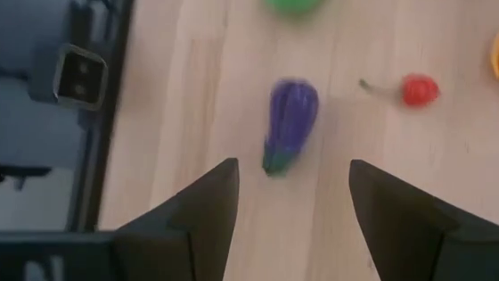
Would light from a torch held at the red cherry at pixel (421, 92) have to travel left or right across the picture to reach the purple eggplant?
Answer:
left
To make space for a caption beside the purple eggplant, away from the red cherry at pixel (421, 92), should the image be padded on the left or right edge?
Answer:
left
